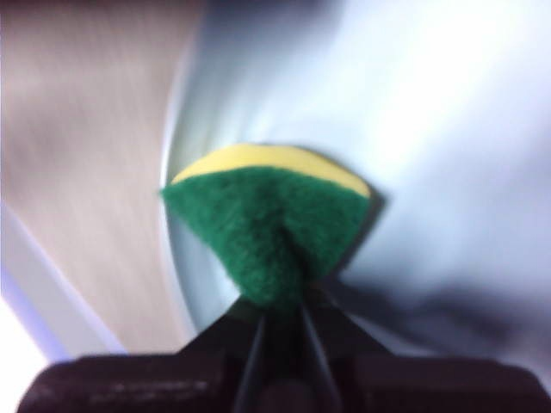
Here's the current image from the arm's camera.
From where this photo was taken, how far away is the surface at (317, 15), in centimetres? Around 11.2 centimetres.
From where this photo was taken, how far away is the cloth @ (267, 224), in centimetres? Around 11.0 centimetres.
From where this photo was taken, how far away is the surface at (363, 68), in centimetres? Around 11.1 centimetres.
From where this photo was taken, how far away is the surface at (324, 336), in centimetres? Around 8.8 centimetres.
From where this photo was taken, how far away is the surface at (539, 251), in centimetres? Around 10.8 centimetres.
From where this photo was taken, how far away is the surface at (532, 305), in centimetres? Around 11.2 centimetres.
